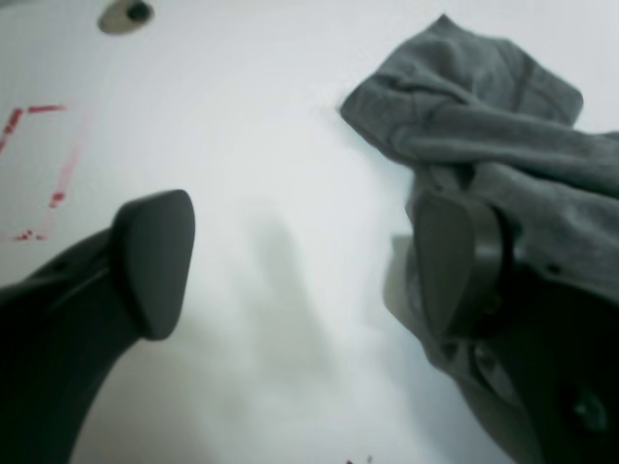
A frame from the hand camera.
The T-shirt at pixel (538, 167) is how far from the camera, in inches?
7.5 inches
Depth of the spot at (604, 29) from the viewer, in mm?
324 millimetres
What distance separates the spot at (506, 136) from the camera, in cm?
21.0 centimetres
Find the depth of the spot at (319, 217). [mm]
255 millimetres
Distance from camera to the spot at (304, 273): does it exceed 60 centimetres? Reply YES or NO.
NO
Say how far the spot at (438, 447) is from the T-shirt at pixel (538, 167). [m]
0.157 metres
